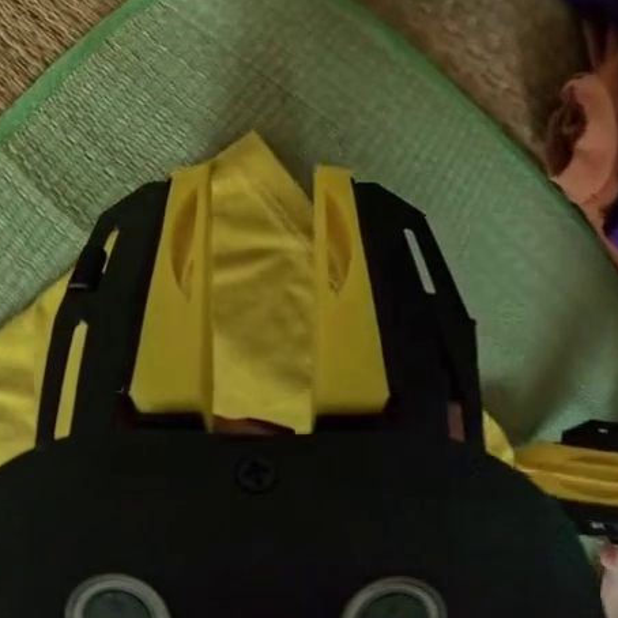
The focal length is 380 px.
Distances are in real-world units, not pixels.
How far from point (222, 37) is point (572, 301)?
25.2 cm

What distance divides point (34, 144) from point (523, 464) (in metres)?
0.316

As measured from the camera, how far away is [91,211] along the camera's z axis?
0.463ft

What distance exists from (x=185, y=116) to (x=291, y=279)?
8.6 cm

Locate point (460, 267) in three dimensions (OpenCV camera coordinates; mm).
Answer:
(77, -17, 188)

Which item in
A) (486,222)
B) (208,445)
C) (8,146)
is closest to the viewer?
(208,445)

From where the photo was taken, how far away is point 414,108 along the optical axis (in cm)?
17.3

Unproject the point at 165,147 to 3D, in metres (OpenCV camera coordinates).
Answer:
(-0.061, -0.066, 0.144)

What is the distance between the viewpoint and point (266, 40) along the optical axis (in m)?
0.149

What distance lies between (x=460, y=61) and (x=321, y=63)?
3.52 inches

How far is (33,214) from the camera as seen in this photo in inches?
5.22

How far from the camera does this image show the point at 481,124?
0.185m

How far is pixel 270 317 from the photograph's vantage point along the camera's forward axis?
0.166 m

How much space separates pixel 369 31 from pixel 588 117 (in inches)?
5.04

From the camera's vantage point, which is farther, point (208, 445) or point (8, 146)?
point (8, 146)

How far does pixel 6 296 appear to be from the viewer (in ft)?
0.441

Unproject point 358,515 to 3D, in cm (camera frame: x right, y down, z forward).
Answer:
(0.8, 3.1, 5.5)

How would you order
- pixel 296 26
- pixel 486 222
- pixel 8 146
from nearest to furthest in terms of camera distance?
pixel 8 146
pixel 296 26
pixel 486 222

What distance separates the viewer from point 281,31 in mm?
150

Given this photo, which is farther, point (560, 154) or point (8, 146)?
point (560, 154)

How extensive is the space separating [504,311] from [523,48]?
0.170 m

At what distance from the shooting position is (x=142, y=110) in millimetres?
139
